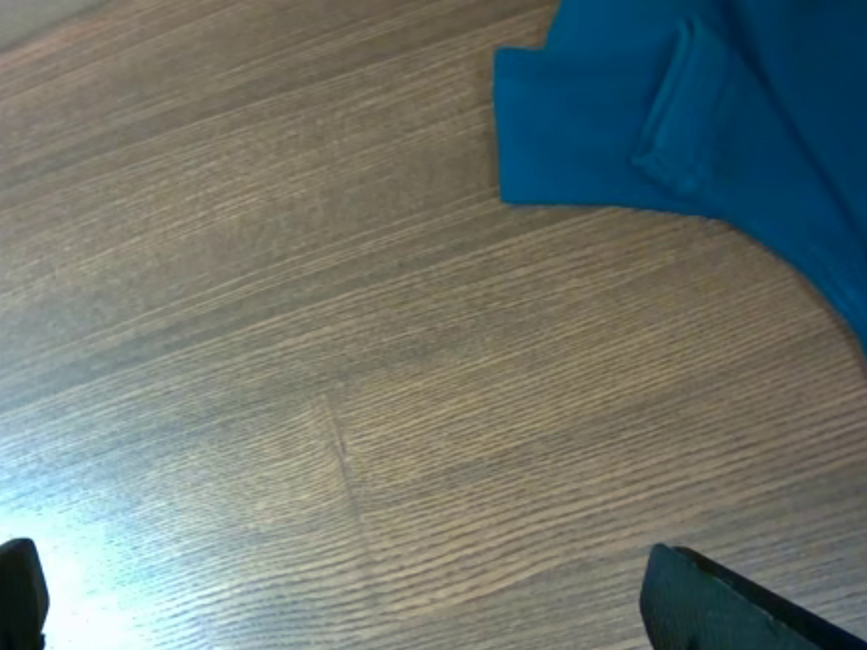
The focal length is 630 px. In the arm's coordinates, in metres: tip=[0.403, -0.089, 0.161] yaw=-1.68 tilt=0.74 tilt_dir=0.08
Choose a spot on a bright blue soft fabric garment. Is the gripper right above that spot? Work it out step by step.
Bright blue soft fabric garment: at (767, 114)
Where the gripper would land: (428, 551)
Error right in the picture ~ 0.154 m
Error up in the picture ~ 0.183 m
Picture right, in the arm's axes = (cos(yaw), sin(yaw)) = (cos(-1.68), sin(-1.68)) = (-0.109, -0.994)
Picture up, in the arm's axes = (-sin(yaw), cos(yaw)) = (0.994, -0.109)
Move = error right * picture right + error up * picture up = 0.154 * (-0.109, -0.994) + 0.183 * (0.994, -0.109) = (0.165, -0.173) m
Target = tip + move = (0.403, -0.089) + (0.165, -0.173) = (0.568, -0.262) m
Distance to move = sqrt(0.165**2 + (-0.173)**2) = 0.239 m
Lined up (within 0.02 m)? 0.239 >= 0.02, so no
